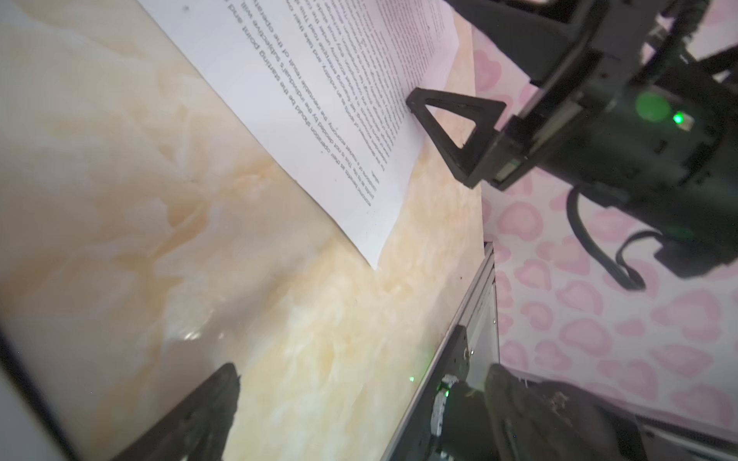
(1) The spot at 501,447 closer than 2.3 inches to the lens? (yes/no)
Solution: No
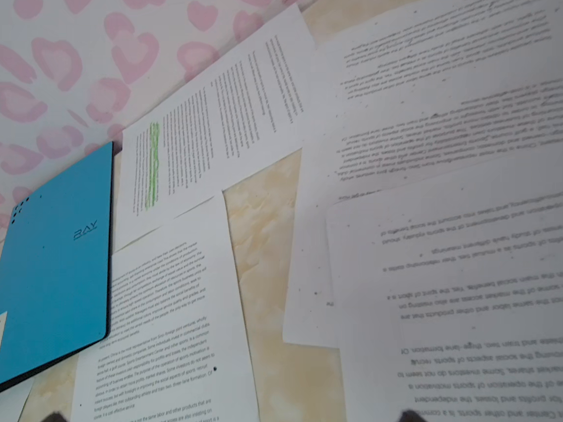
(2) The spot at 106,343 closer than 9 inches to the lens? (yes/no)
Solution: No
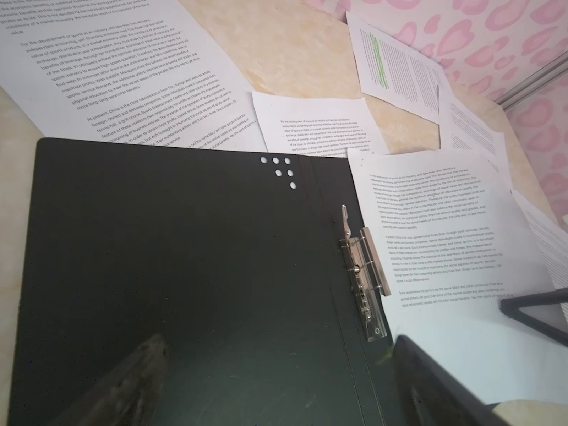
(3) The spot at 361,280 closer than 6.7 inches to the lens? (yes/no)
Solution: No
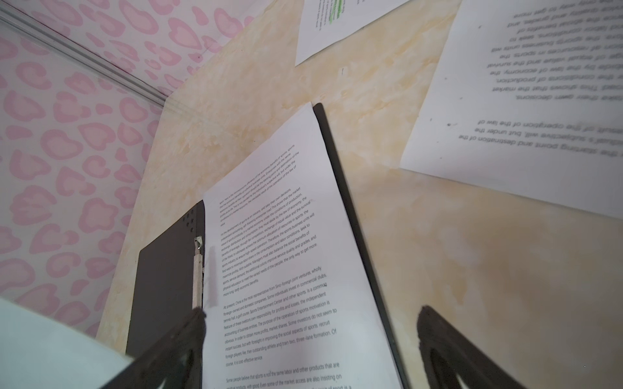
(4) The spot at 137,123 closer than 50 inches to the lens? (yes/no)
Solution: Yes
